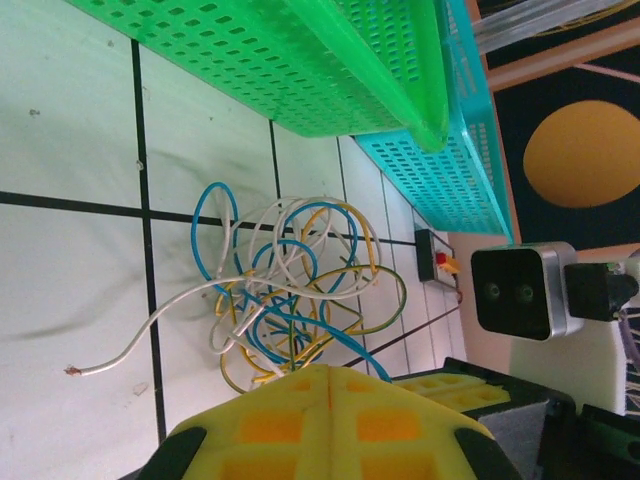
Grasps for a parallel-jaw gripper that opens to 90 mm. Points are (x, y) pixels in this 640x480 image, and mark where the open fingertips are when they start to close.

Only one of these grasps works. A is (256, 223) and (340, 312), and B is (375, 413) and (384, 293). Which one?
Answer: A

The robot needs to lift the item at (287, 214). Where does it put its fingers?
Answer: [[305, 371], [328, 224]]

